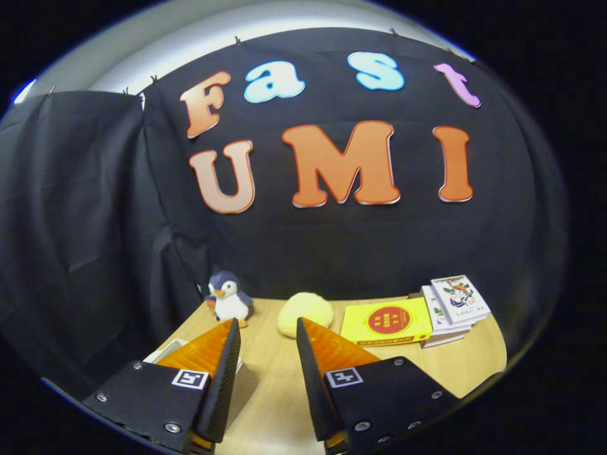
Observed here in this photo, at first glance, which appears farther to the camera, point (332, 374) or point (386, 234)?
point (386, 234)

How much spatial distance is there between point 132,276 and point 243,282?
55.5 cm

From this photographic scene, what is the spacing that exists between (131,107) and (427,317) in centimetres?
173.1

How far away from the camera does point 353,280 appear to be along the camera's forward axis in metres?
0.756

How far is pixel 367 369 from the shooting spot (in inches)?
2.72

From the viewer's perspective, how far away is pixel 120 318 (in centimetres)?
55.0

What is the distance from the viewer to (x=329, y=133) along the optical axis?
2.047 feet

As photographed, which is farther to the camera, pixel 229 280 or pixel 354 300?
pixel 354 300

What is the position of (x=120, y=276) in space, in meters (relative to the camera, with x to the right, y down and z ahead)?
(-0.781, 0.241, 0.615)

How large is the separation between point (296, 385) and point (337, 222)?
588 millimetres

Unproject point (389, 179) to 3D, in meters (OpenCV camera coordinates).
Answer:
(0.282, -0.179, 0.620)

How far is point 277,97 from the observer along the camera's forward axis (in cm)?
61.8

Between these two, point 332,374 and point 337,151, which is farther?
point 337,151

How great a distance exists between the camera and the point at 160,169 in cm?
83.9

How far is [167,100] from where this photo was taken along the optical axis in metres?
0.721

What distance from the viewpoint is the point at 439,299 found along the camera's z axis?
1.712 ft

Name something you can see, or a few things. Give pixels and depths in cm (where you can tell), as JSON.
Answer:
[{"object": "toy penguin", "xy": [229, 299], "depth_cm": 61.3}, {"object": "wooden counter", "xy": [269, 392]}, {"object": "yellow book", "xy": [387, 320], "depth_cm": 51.6}]

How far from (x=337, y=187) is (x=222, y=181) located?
17.99 inches
